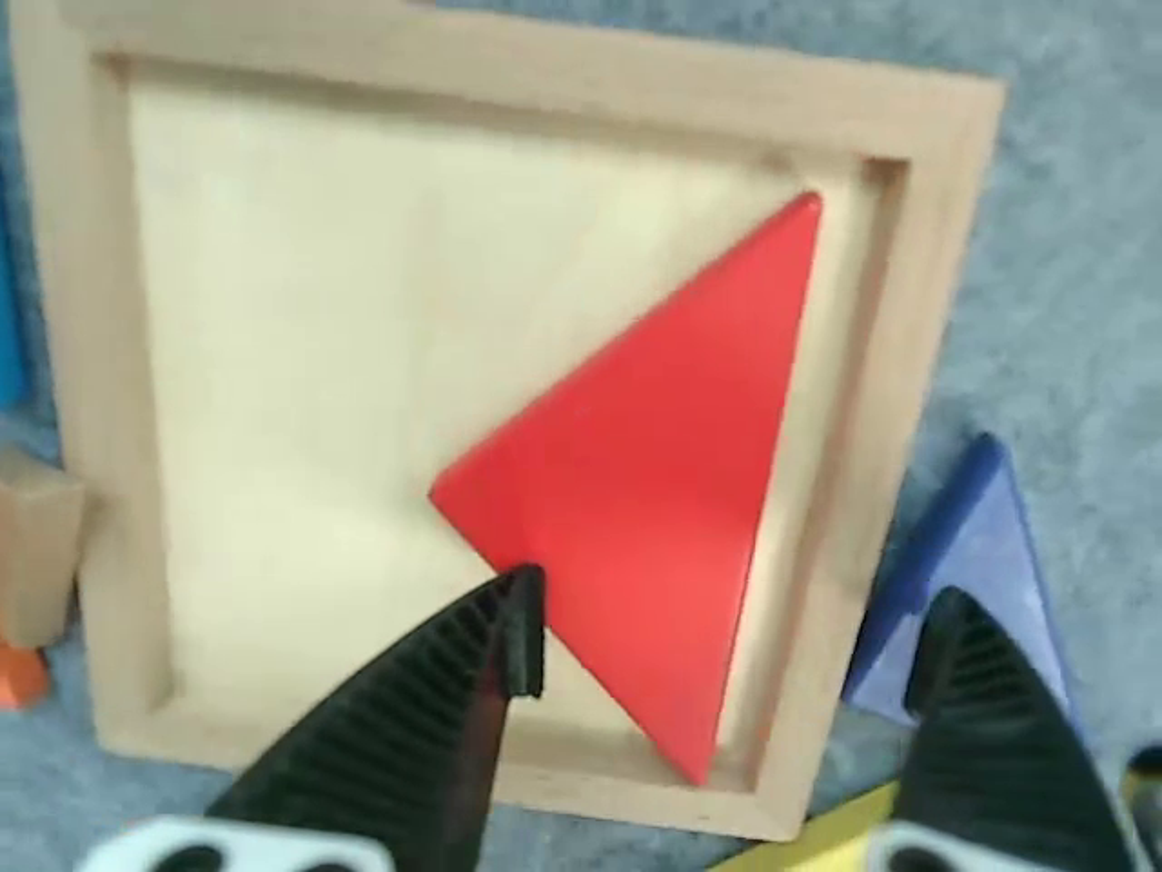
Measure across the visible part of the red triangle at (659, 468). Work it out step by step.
Actual span ~ 4.1 cm
Edges: (490, 435), (764, 490)
Apparent span = sqrt((764 - 490)**2 + (490 - 435)**2) = 279 px
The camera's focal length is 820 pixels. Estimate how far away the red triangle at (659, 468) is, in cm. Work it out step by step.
Distance from the camera = focal length * actual span / apparent span = 820 * 4.1 / 279 = 12.1 cm
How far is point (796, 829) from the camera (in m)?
0.14
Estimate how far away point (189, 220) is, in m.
0.11
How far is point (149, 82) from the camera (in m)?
0.11
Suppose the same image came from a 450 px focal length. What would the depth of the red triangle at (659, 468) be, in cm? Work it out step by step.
Distance from the camera = focal length * actual span / apparent span = 450 * 4.1 / 279 = 6.6 cm
